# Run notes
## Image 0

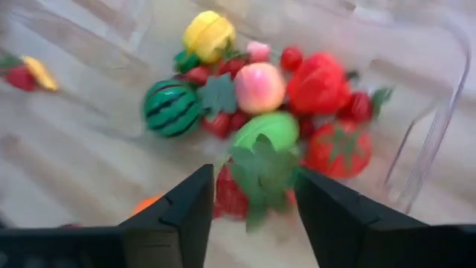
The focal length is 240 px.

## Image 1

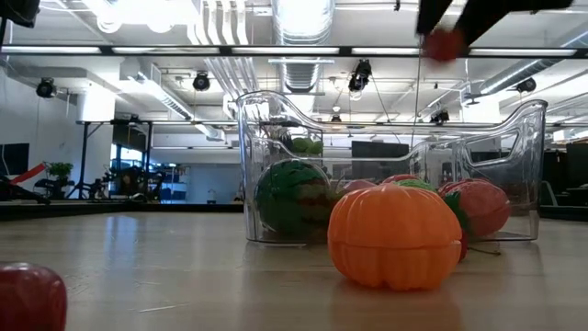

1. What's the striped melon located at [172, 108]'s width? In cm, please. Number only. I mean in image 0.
5.8
